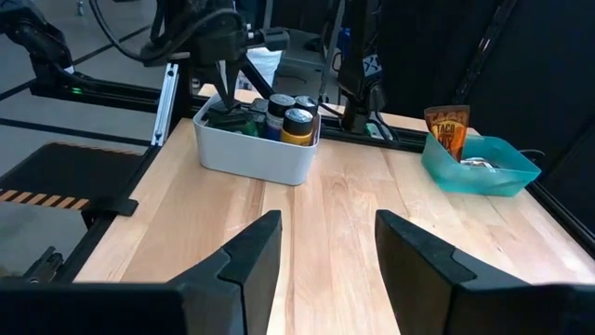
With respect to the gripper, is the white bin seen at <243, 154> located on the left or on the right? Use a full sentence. The white bin seen at <243, 154> lies to the gripper's left.
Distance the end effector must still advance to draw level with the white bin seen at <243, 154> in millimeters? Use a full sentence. The along-axis distance from the fingertips to the white bin seen at <243, 154> works out to 344 millimetres.
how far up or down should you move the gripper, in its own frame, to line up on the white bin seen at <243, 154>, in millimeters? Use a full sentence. The gripper's vertical error to the white bin seen at <243, 154>, expressed in its own frame, is 86 millimetres down.
